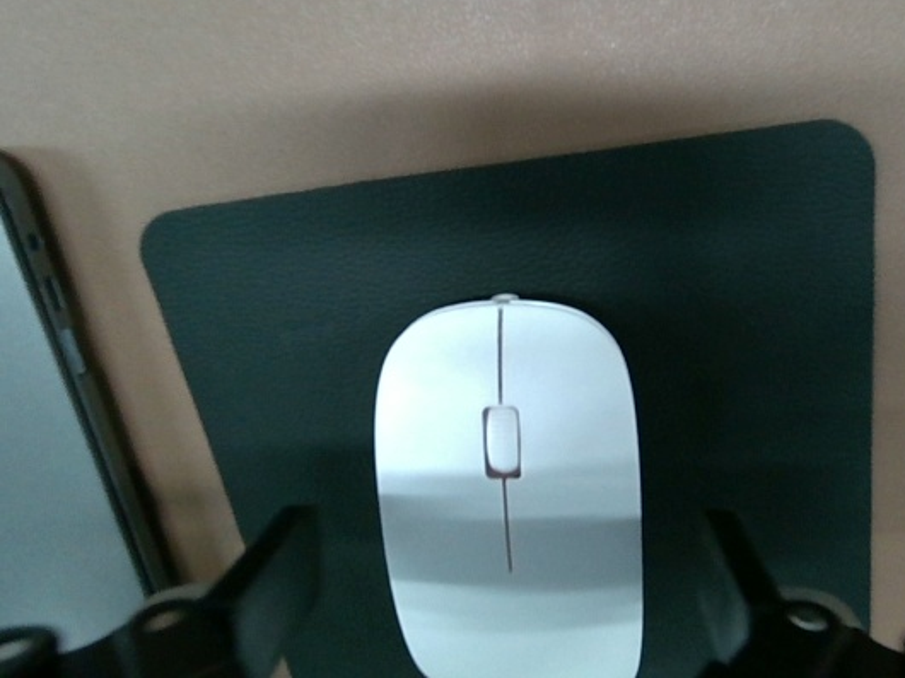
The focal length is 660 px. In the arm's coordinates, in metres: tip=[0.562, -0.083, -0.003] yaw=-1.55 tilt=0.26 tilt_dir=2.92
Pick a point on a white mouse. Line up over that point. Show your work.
White mouse: at (507, 482)
Where the gripper would land: (510, 525)
Gap right in the image: about 0.001 m
Gap up in the image: about 0.020 m
Image right, in the arm's axes = (cos(yaw), sin(yaw)) = (cos(-1.55), sin(-1.55)) = (0.021, -1.000)
Image up, in the arm's axes = (-sin(yaw), cos(yaw)) = (1.000, 0.021)
Move = gap right * image right + gap up * image up = 0.001 * (0.021, -1.000) + 0.020 * (1.000, 0.021) = (0.020, -0.001) m
Goal = tip + move = (0.562, -0.083) + (0.020, -0.001) = (0.582, -0.084) m
Length of the move = sqrt(0.020^2 + (-0.001)^2) = 0.02002 m
Lined up before the move (within 0.02 m)? 0.02002 >= 0.02, so no
